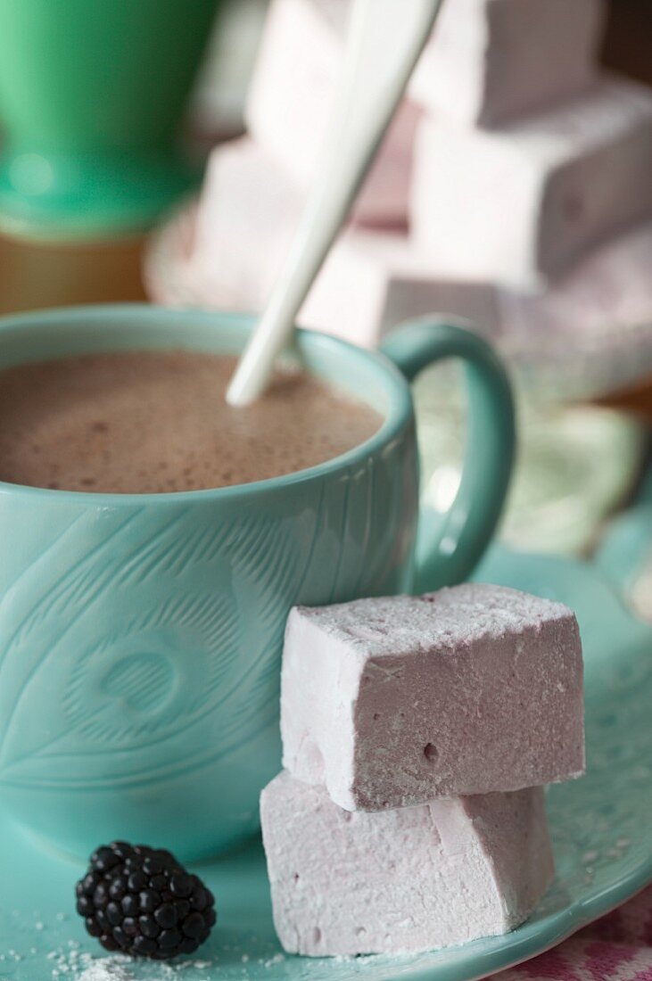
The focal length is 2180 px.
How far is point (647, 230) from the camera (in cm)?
61.7
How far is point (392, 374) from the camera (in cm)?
43.1
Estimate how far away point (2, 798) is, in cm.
41.6
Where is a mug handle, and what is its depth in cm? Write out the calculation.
Location: (481, 453)
Edges: (458, 324), (465, 577)
Size in the image = sqrt((465 - 458)^2 + (577 - 324)^2) = 253 px
Physical size: about 5.5 cm
Distance from the camera = focal length * physical size / size in the image = 2180 * 5.5 / 253 = 47.4 cm
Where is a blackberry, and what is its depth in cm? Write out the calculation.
Location: (144, 902)
Edges: (83, 877), (210, 931)
Size in the image = sqrt((210 - 83)^2 + (931 - 877)^2) = 138 px
Physical size: about 2.4 cm
Distance from the camera = focal length * physical size / size in the image = 2180 * 2.4 / 138 = 37.9 cm
